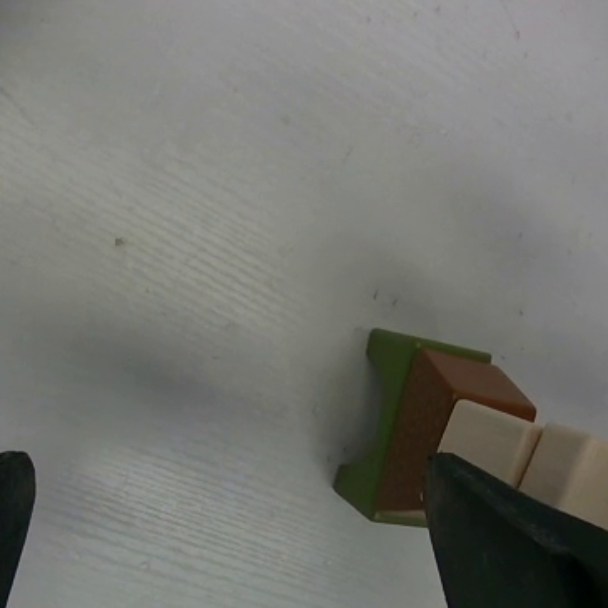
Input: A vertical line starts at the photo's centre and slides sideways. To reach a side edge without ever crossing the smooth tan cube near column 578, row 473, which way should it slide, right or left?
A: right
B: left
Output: B
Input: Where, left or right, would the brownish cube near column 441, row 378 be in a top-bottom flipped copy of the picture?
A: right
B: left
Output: A
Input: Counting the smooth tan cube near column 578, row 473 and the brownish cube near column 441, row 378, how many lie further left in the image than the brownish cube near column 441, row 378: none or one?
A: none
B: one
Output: A
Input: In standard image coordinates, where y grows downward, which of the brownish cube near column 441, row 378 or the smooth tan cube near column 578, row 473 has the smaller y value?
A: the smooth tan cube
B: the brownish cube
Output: B
